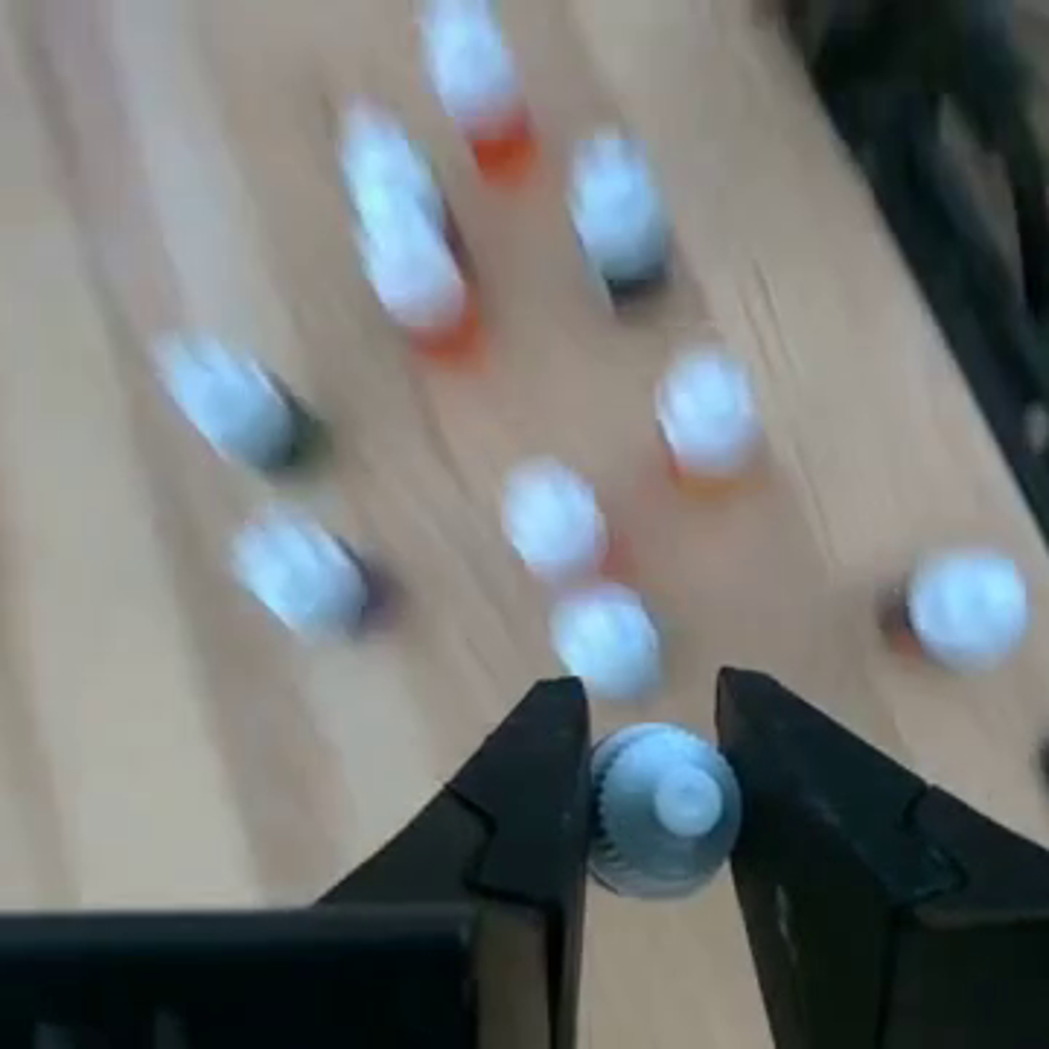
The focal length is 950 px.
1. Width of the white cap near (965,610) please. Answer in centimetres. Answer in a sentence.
The span of the white cap near (965,610) from edge to edge is 1.9 cm.
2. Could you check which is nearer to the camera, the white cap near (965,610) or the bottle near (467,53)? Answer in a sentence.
In the depth comparison of the white cap near (965,610) and the bottle near (467,53), the closer one is the white cap.
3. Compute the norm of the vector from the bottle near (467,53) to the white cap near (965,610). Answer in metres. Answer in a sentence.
distance from the bottle near (467,53) to the white cap near (965,610) is roughly 0.139 m
